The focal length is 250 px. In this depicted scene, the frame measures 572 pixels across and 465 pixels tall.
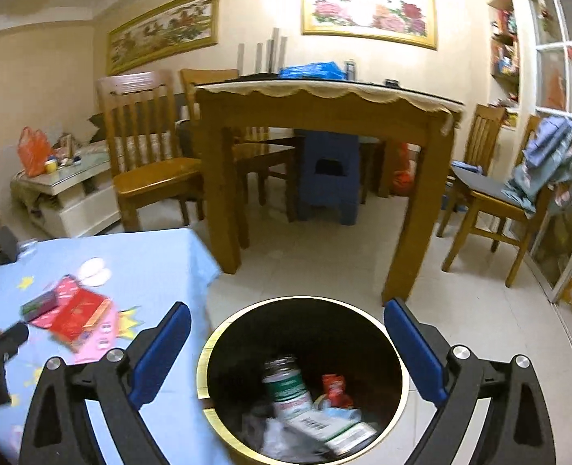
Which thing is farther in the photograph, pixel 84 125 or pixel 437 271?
pixel 84 125

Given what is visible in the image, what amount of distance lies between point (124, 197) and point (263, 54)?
1.94 metres

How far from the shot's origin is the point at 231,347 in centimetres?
31.8

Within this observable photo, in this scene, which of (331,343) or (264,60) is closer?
(331,343)

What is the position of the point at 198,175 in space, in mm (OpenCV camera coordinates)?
(-348, -228, 937)

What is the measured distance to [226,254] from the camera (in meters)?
1.03

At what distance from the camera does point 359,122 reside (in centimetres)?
62.9

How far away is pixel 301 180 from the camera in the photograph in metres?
1.41

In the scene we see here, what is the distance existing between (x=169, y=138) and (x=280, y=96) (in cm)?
79.2

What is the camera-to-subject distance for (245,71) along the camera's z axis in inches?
78.71

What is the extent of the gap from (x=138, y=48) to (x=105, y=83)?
2243mm

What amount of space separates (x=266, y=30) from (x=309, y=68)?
1.15 metres

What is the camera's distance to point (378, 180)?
1904 millimetres

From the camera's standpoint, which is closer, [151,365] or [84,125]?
[151,365]

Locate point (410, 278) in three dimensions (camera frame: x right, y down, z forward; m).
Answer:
(0.448, 0.164, 0.813)

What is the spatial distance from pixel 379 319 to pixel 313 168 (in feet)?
2.88

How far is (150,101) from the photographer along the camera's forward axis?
104.1 cm

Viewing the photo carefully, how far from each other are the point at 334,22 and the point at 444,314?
2.29m

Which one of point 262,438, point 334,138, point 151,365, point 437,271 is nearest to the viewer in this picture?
point 151,365

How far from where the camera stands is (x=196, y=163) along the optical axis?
1048 mm

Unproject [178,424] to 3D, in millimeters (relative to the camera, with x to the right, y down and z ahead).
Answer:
(-97, 172, 160)

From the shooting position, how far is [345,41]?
165.0 cm

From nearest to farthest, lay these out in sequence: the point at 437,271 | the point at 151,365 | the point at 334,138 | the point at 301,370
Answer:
the point at 151,365, the point at 301,370, the point at 437,271, the point at 334,138
